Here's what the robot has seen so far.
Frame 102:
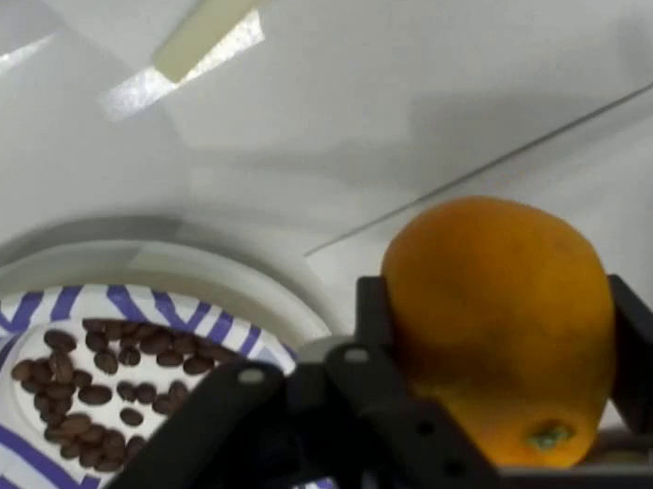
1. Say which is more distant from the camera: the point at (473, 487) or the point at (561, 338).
The point at (561, 338), I'd say.
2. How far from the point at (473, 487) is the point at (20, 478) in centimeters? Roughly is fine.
Around 25 centimeters, point to point.
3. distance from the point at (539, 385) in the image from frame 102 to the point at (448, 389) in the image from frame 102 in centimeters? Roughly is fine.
Somewhere around 2 centimeters.
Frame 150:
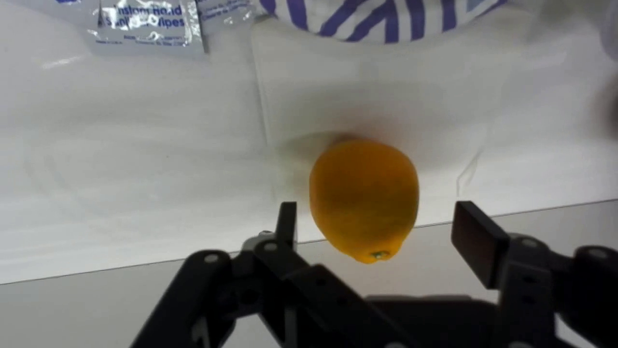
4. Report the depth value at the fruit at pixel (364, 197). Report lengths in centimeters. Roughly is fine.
The camera is 18 centimeters from the fruit at pixel (364, 197).
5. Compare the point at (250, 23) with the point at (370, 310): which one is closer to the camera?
The point at (370, 310) sits closer.
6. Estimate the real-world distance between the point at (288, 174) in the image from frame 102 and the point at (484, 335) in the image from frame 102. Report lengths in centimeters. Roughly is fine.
Roughly 11 centimeters in a straight line.
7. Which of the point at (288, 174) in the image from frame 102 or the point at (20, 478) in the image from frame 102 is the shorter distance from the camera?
The point at (288, 174) in the image from frame 102 is closer to the camera.
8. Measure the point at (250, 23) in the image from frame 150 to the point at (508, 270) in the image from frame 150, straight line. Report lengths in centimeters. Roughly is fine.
Roughly 14 centimeters in a straight line.
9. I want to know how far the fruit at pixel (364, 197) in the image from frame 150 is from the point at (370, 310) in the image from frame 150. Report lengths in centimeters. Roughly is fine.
About 10 centimeters, straight-line.
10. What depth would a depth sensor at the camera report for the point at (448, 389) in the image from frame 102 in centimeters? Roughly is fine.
Depth: 14 centimeters.
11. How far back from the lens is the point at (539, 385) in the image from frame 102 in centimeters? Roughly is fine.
Roughly 13 centimeters from the viewpoint.
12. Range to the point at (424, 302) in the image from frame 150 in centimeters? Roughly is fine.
I'd say 10 centimeters.
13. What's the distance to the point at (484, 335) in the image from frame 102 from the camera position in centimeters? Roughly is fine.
Approximately 13 centimeters.
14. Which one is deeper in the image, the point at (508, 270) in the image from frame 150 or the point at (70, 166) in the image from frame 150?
The point at (70, 166) in the image from frame 150 lies farther out.
